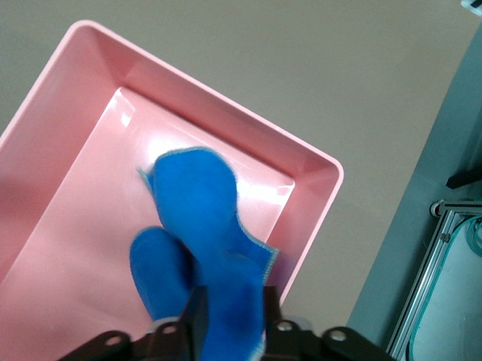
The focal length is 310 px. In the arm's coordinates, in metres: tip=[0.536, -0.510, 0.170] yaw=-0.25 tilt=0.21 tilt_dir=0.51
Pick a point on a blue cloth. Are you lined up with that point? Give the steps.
Blue cloth: pixel (203, 247)
Spot straight below the gripper: (232, 291)
Error right in the image: about -0.017 m
Error up in the image: about 0.017 m
Image right, in the arm's axes = (cos(yaw), sin(yaw)) = (cos(-0.25), sin(-0.25)) = (0.969, -0.247)
Image up, in the arm's axes = (-sin(yaw), cos(yaw)) = (0.247, 0.969)
Move = error right * image right + error up * image up = -0.017 * (0.969, -0.247) + 0.017 * (0.247, 0.969) = (-0.012, 0.021) m
New position = tip + move = (0.536, -0.510) + (-0.012, 0.021) = (0.524, -0.489) m
Distance to move = sqrt((-0.012)^2 + 0.021^2) = 0.024 m
Lined up (within 0.02 m)? 0.024 >= 0.02, so no
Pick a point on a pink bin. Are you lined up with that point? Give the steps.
Pink bin: pixel (106, 106)
Spot straight below the gripper: (232, 291)
Error right in the image: about -0.116 m
Error up in the image: about 0.152 m
Image right, in the arm's axes = (cos(yaw), sin(yaw)) = (cos(-0.25), sin(-0.25)) = (0.969, -0.247)
Image up, in the arm's axes = (-sin(yaw), cos(yaw)) = (0.247, 0.969)
Move = error right * image right + error up * image up = -0.116 * (0.969, -0.247) + 0.152 * (0.247, 0.969) = (-0.075, 0.176) m
New position = tip + move = (0.536, -0.510) + (-0.075, 0.176) = (0.461, -0.334) m
Distance to move = sqrt((-0.075)^2 + 0.176^2) = 0.191 m
Lined up (within 0.02 m)? 0.191 >= 0.02, so no
